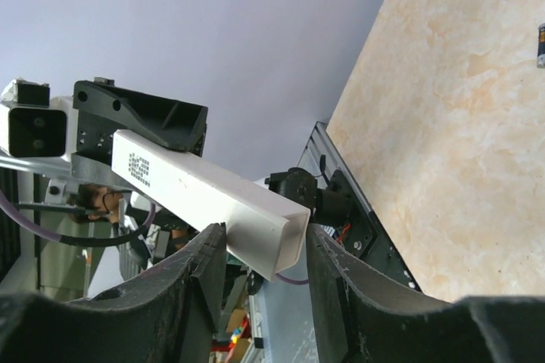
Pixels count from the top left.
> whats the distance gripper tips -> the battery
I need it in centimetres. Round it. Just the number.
33
